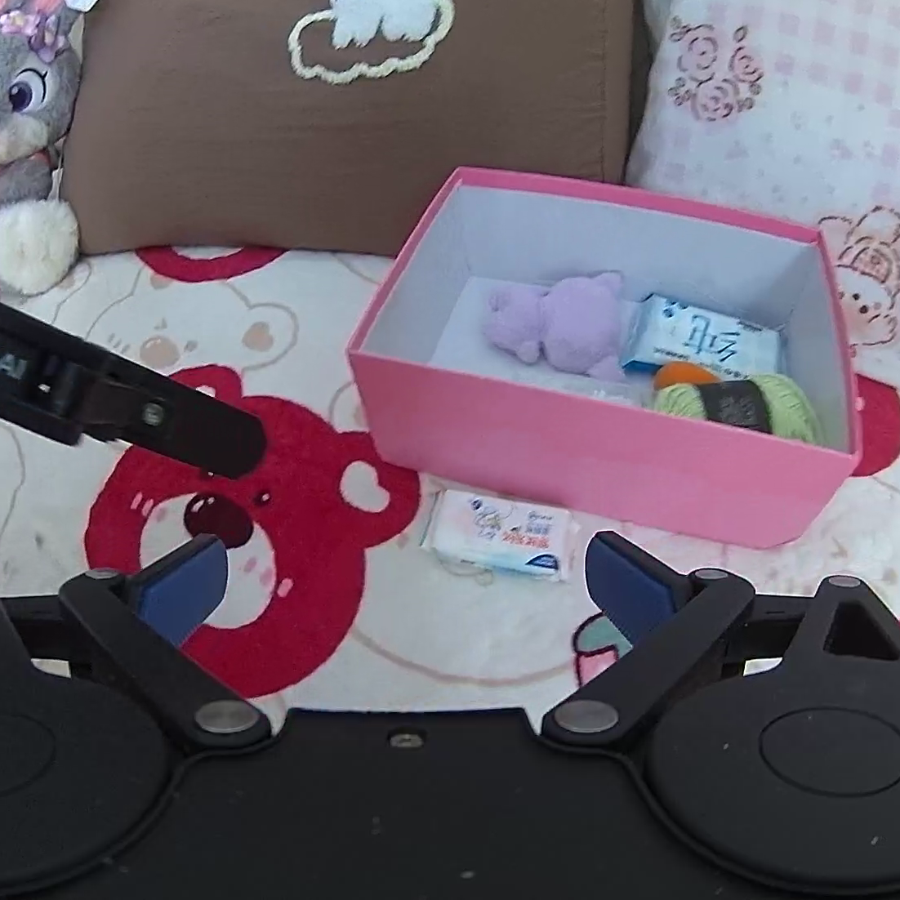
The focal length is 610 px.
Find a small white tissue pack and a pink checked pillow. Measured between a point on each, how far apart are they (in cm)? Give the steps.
Small white tissue pack: at (499, 535), depth: about 34.8 cm
Pink checked pillow: at (844, 84), depth: about 28.4 cm
Difference in the image plane: about 37.5 cm
Depth difference = 34.8 - 28.4 = 6.4 cm
Total distance = sqrt(difference in the image plane^2 + depth difference^2) = sqrt(37.5^2 + 6.4^2) = 38.0 cm
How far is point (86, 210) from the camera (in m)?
0.600
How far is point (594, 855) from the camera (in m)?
0.038
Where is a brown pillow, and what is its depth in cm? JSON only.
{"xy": [346, 76], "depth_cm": 43.7}
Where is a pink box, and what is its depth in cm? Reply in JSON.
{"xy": [575, 447], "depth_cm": 32.0}
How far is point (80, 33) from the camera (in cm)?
56.8
